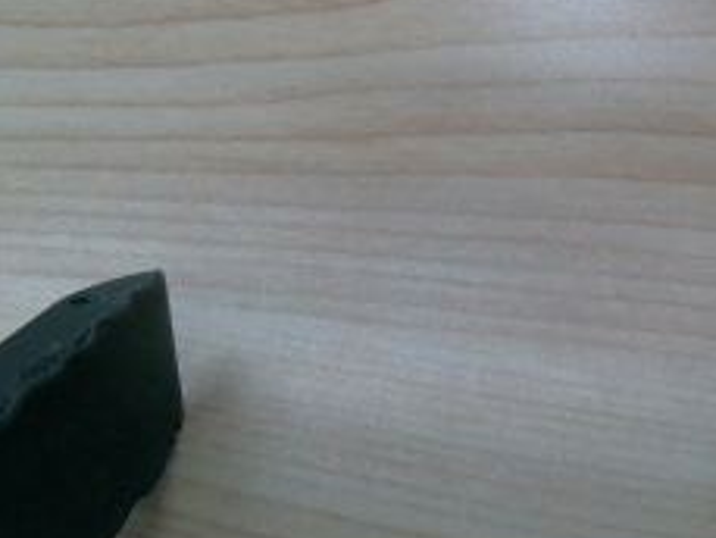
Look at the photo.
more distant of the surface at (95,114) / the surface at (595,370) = The surface at (95,114).
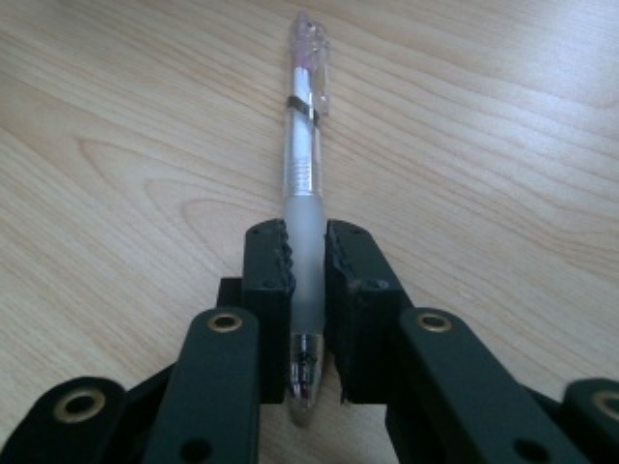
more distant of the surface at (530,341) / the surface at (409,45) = The surface at (409,45).
